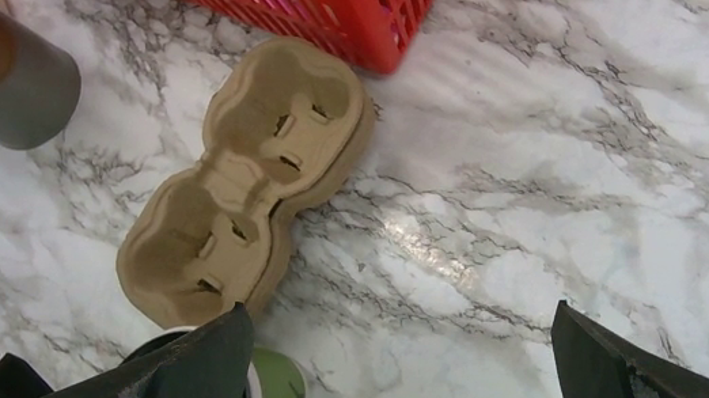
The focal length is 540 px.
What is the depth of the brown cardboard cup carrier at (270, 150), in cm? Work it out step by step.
Actual size ~ 21.5 cm
Edge pixels: (159, 325), (332, 55)
Apparent size = sqrt((332 - 159)**2 + (325 - 55)**2) = 321 px
Depth = focal length * actual size / apparent size = 540 * 21.5 / 321 = 36.2 cm
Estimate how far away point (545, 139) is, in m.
0.395
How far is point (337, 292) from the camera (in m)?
0.403
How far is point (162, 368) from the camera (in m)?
0.100
